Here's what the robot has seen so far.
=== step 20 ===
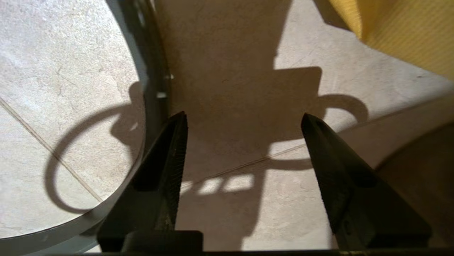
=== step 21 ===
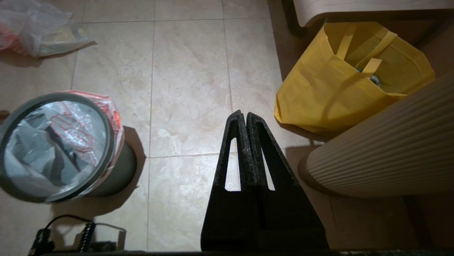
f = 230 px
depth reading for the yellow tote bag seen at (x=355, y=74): 53 centimeters.
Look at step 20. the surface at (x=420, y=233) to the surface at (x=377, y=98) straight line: 12 centimeters.
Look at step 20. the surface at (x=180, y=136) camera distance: 11 centimeters.
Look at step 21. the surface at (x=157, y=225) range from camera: 73 centimeters.
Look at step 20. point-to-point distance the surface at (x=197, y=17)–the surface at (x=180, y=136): 6 centimeters.
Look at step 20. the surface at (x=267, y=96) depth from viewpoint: 15 centimeters.
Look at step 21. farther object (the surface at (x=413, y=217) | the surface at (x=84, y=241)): The surface at (x=413, y=217).
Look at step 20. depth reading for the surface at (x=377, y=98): 16 centimeters.
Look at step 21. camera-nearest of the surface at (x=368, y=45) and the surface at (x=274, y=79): The surface at (x=368, y=45).
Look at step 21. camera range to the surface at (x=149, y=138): 82 centimeters.
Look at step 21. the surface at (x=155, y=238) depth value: 71 centimeters.
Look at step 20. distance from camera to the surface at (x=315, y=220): 23 centimeters.
